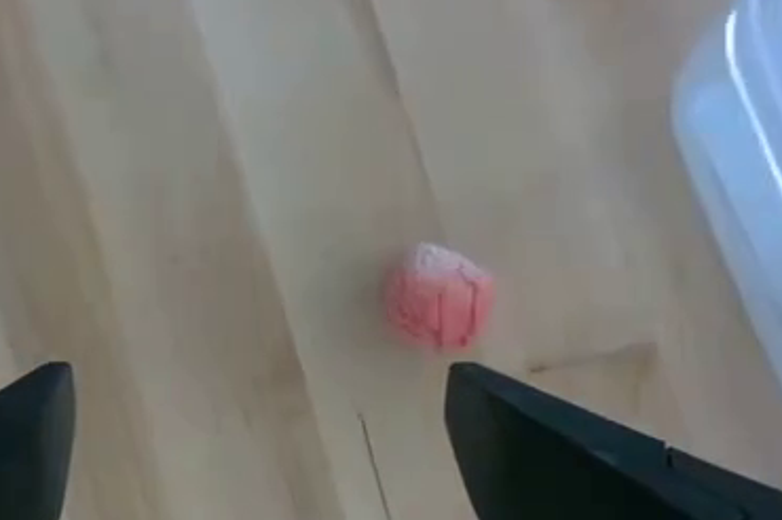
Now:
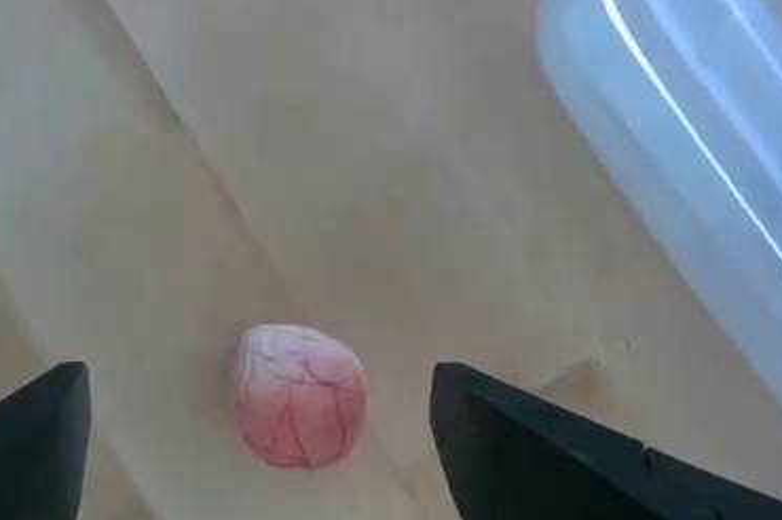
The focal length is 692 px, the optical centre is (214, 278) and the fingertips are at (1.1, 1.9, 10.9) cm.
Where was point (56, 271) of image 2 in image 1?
[286, 172]
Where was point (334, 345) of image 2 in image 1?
[476, 267]
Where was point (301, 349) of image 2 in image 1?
[458, 257]
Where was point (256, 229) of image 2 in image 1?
[437, 177]
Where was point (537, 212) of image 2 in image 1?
[641, 224]
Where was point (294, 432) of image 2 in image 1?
[440, 311]
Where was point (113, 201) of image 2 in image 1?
[339, 134]
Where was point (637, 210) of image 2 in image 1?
[716, 242]
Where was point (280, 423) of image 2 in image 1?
[432, 302]
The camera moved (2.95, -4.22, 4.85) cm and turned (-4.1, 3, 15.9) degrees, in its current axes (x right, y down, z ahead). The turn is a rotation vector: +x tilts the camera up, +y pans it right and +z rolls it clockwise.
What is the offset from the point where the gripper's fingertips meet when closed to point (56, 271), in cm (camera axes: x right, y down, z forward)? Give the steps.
In image 1: (286, 172)
Lens distortion: small
Corrected for the turn = (286, 172) rotated by (4.1, -3, -15.9) degrees = (212, 111)
Shift in y = 111 - 271 = -160 px
Pixels from centre = 111 - 278 = -167 px
Depth = (focal length * move down - pixels from centre * move ahead) / shift = (692 * (-4.22) - (-167) * 4.85) / (-160) = (-2920.24 - (-809.95)) / (-160) = -2110.29 / (-160) = 13.2 cm
Right of the camera = (x - centre x) * depth / focal length = (56 - 214) * 13.2 / 692 = -3.0 cm
Down from the camera = (y - centre y) * depth / focal length = (271 - 278) * 13.2 / 692 = -0.1 cm
Offset = (right, down, depth) - fingertips = (-3.0, -0.1, 13.2) - (1.1, 1.9, 10.9) = (-4.1, -2.0, 2.3) cm
Would the fingertips close on that exact spot? no
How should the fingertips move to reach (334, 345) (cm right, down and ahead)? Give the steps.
In image 1: (476, 267)
Lens distortion: small
Corrected for the turn = (476, 267) rotated by (4.1, -3, -15.9) degrees = (418, 153)
Shift in y = 153 - 345 = -192 px
Pixels from centre = 153 - 278 = -125 px
Depth = (focal length * move down - pixels from centre * move ahead) / shift = (692 * (-4.22) - (-125) * 4.85) / (-192) = (-2920.24 - (-606.25)) / (-192) = -2313.99 / (-192) = 12.1 cm
Right of the camera = (x - centre x) * depth / focal length = (334 - 214) * 12.1 / 692 = 2.1 cm
Down from the camera = (y - centre y) * depth / focal length = (345 - 278) * 12.1 / 692 = 1.2 cm
Offset = (right, down, depth) - fingertips = (2.1, 1.2, 12.1) - (1.1, 1.9, 10.9) = (1.0, -0.7, 1.2) cm
Would the fingertips close on that exact spot? maybe
